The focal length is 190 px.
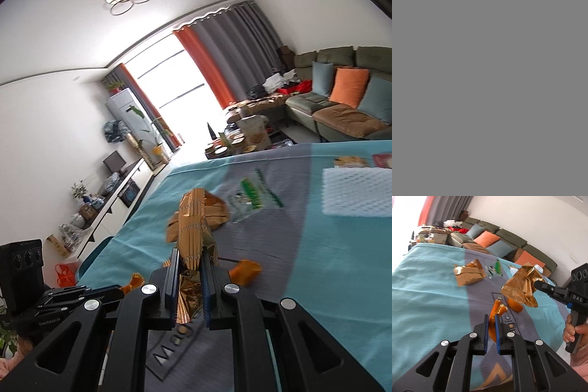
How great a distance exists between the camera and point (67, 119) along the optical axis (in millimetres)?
2173

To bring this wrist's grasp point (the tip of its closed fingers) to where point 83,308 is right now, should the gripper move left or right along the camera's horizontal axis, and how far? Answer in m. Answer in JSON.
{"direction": "left", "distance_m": 0.048}

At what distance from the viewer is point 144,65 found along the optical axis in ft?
10.195

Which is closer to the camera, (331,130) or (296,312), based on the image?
(296,312)

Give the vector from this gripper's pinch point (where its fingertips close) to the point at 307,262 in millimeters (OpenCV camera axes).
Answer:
(115, 18, 25)

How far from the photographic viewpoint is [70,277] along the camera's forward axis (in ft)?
4.295

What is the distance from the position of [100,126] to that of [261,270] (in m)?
3.469

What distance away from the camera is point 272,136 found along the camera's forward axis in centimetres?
114.3

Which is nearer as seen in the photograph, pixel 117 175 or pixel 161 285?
pixel 161 285

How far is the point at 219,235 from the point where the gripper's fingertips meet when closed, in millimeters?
123

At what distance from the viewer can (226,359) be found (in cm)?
11.7

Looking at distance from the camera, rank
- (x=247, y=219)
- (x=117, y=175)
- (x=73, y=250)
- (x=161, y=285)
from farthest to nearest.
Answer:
(x=117, y=175) → (x=73, y=250) → (x=247, y=219) → (x=161, y=285)

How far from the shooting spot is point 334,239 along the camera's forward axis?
0.151 meters

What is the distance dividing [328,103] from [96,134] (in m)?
3.245

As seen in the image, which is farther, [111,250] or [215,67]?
[215,67]

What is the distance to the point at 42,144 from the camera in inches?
67.41

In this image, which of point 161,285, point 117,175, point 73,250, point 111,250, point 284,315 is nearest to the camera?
point 284,315

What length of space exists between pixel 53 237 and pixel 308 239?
208.9 centimetres

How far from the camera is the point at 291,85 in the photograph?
1997mm

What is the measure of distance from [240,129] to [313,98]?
120.8 centimetres

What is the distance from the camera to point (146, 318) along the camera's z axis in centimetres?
6.3

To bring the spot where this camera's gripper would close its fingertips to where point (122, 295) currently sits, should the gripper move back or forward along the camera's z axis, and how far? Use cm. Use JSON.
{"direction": "forward", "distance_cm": 6.4}

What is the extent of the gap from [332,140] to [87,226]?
8.041 ft

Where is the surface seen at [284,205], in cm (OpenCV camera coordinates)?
(11.6, 1.0, 22.3)

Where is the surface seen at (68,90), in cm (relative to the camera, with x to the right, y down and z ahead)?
(-215.6, -189.5, 226.9)

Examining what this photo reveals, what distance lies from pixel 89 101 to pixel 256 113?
2.882 metres

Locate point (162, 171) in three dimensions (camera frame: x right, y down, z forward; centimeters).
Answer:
(-58.9, -43.5, 325.6)
